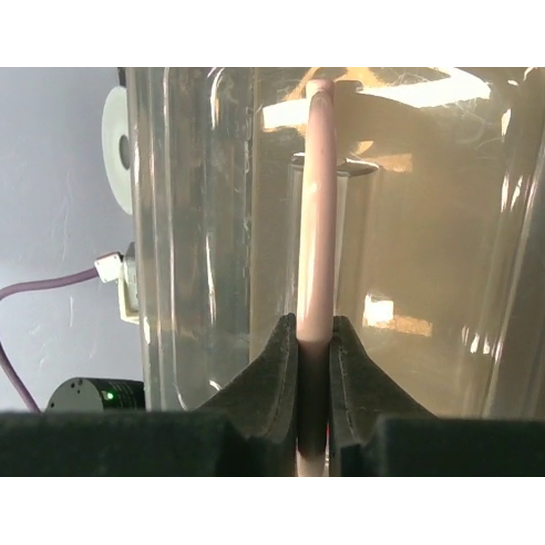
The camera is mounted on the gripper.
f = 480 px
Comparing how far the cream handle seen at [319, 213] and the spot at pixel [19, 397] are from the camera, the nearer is the cream handle seen at [319, 213].
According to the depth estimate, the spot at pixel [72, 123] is 90 centimetres from the camera.
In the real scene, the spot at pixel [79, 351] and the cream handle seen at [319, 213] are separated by 92 centimetres, point to point.
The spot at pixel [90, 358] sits 96 centimetres from the camera.
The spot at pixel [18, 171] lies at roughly 87 centimetres from the camera.
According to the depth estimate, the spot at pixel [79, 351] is 95 centimetres from the camera.
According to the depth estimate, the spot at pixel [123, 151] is 80 centimetres from the camera.
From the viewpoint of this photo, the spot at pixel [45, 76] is 87 centimetres away.
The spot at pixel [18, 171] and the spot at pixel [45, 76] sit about 17 centimetres from each other.
